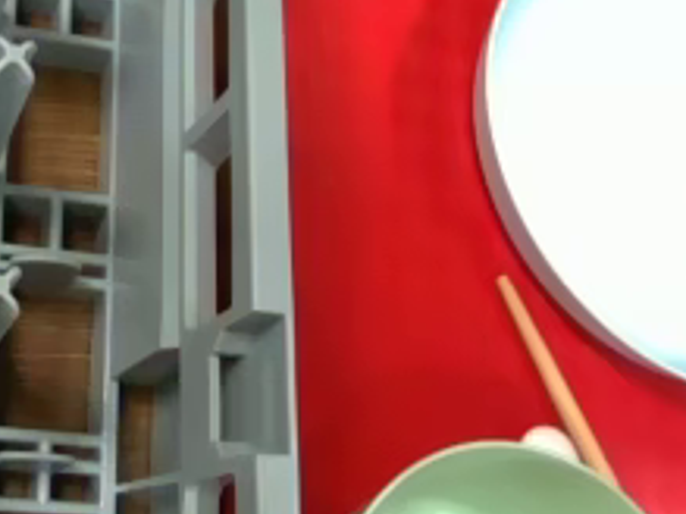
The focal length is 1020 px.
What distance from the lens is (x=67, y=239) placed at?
0.291 meters

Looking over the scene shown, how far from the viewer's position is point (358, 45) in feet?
1.227

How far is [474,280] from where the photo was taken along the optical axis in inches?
14.47

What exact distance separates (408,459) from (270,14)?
6.22 inches

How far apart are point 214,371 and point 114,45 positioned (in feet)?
0.425

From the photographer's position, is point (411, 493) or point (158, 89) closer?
point (158, 89)

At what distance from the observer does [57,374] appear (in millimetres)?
287

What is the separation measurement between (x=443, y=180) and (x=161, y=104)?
0.433 ft

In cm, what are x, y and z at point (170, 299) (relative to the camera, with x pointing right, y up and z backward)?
(-4.3, -1.1, -25.1)

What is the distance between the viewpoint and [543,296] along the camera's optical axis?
37.9 cm

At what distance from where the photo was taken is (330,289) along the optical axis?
1.114 feet

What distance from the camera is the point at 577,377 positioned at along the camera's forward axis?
376 mm

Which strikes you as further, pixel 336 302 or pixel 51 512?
pixel 336 302

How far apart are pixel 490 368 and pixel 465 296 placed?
25mm

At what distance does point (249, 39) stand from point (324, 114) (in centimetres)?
12.6

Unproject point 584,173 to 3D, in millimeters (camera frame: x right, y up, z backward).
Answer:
(84, 30, -401)

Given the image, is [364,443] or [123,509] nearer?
[123,509]

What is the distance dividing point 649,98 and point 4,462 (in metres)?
0.288

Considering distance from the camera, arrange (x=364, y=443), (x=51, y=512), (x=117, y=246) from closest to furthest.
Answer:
1. (x=51, y=512)
2. (x=117, y=246)
3. (x=364, y=443)

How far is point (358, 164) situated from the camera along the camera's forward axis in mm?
359

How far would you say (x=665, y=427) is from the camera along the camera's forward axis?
1.271 ft

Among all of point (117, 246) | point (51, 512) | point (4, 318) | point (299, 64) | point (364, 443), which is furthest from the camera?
point (299, 64)

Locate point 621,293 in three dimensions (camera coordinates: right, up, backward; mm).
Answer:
(94, -13, -393)
